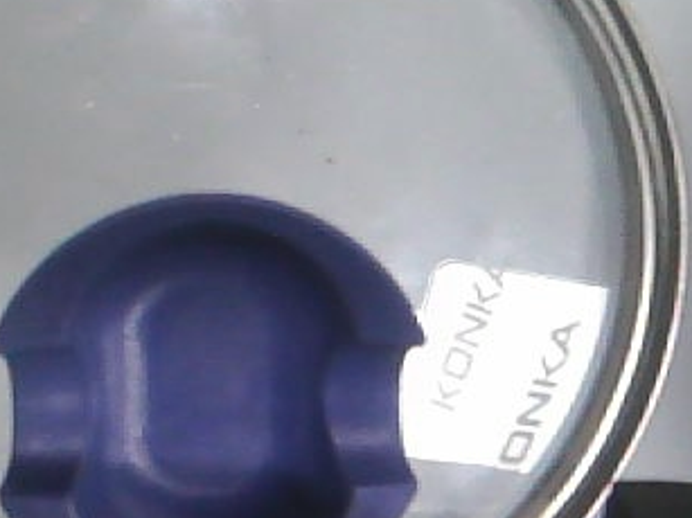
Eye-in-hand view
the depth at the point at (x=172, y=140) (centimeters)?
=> Approximately 19.5 cm.
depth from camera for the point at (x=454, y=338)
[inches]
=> Maybe 8.4 in.
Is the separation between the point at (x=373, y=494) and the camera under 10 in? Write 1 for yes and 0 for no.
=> 1
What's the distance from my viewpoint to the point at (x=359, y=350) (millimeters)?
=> That's 152 mm.
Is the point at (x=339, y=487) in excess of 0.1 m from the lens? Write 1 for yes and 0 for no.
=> 1
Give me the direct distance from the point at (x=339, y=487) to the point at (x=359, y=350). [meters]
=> About 0.020 m, straight-line.
